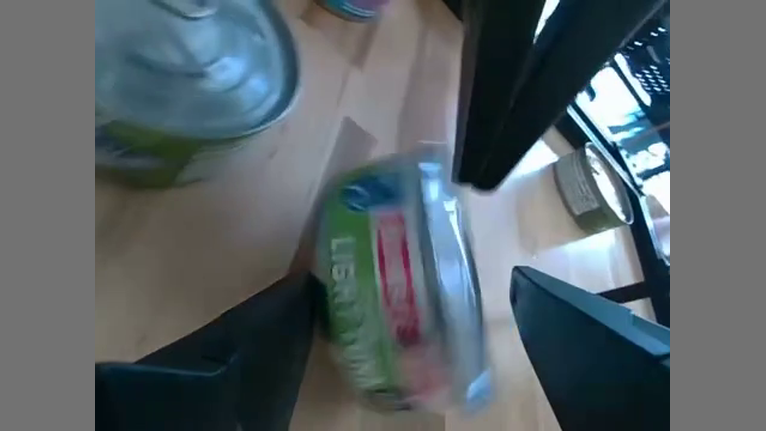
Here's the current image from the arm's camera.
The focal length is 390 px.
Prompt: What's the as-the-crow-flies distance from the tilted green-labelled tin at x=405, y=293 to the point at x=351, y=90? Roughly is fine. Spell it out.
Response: Six inches.

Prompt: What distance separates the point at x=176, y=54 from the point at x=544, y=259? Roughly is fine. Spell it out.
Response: Ten inches.

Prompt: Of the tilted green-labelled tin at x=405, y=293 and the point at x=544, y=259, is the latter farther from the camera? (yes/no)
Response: Yes.

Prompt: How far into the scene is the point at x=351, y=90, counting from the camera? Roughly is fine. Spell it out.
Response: Eight inches.

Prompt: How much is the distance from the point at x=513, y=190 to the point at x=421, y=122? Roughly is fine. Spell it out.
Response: Four inches.

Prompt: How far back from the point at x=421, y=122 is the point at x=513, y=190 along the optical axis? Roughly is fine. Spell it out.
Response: Two inches.

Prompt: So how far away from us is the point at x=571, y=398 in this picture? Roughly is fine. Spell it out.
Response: Three inches.

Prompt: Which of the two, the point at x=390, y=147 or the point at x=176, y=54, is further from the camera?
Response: The point at x=390, y=147.

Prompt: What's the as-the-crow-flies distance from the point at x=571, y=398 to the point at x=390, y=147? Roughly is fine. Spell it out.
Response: Six inches.

